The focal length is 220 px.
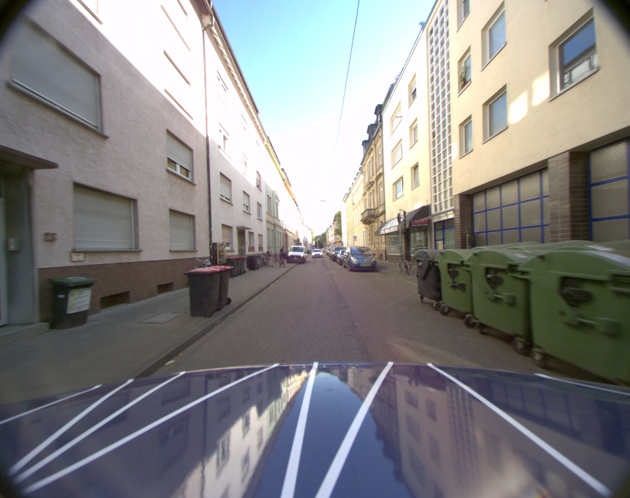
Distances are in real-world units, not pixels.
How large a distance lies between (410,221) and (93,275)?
13263mm

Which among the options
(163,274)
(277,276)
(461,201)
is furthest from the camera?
(277,276)

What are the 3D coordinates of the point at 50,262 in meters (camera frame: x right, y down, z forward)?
(-5.05, 0.20, 4.21)

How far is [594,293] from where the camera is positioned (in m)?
2.02

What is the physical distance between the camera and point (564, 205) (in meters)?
5.73

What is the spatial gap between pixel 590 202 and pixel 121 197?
11911 mm

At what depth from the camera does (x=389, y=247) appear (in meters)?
20.2

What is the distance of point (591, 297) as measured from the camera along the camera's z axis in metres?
2.05

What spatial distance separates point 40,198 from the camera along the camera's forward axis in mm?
4045

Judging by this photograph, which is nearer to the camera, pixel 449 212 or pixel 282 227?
pixel 449 212

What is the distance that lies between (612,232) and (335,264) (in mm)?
16790

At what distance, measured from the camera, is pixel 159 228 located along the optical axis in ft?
23.3

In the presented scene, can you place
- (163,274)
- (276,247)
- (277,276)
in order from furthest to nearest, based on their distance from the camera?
(276,247) → (277,276) → (163,274)

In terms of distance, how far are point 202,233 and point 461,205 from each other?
38.0 feet

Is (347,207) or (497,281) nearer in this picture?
(497,281)

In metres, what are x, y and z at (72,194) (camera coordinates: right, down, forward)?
(-5.26, -1.22, 4.78)

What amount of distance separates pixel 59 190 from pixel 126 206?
168 centimetres

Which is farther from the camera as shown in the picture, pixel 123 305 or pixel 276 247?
pixel 276 247

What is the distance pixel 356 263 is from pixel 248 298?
7.83 m

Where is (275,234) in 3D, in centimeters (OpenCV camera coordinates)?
(-479, -194, 2566)

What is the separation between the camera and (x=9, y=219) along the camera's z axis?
369 cm

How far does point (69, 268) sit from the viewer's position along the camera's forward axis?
14.6 feet

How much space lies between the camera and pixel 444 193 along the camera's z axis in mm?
11308
